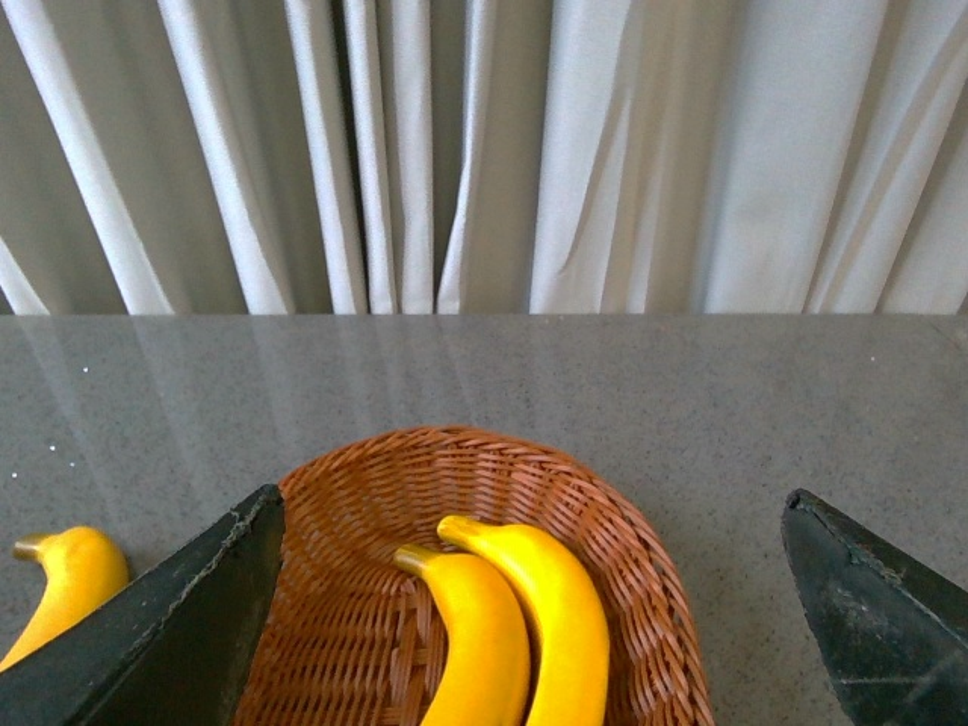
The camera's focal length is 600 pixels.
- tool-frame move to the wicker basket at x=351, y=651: 3.1 inches to the left, then 8.5 inches down, then 4.8 inches forward
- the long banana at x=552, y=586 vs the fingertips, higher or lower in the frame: lower
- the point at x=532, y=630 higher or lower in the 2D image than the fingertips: lower
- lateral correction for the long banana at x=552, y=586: right
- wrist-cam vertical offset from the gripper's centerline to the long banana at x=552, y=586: 6.5 inches down
